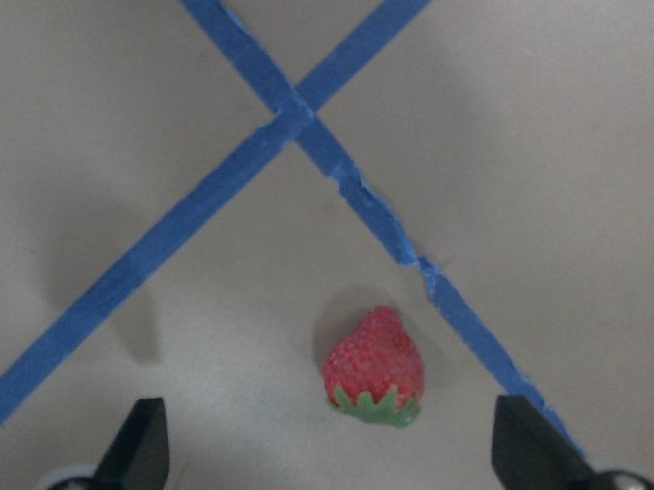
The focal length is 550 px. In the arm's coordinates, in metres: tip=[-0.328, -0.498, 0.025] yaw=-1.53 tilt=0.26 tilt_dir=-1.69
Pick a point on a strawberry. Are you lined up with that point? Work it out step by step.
Strawberry: pixel (372, 372)
Spot straight below the gripper: (306, 375)
Error right in the image ≈ 0.014 m
Error up in the image ≈ 0.009 m
Image right, in the arm's axes = (cos(yaw), sin(yaw)) = (cos(-1.53), sin(-1.53)) = (0.041, -0.999)
Image up, in the arm's axes = (-sin(yaw), cos(yaw)) = (0.999, 0.041)
Move = error right × image right + error up × image up = 0.014 × (0.041, -0.999) + 0.009 × (0.999, 0.041) = (0.010, -0.014) m
Goal = tip + move = (-0.328, -0.498) + (0.010, -0.014) = (-0.318, -0.512) m
Length of the move = √(0.010² + (-0.014)²) = 0.017 m
Lined up (within 0.02 m)? 0.017 < 0.02, so yes
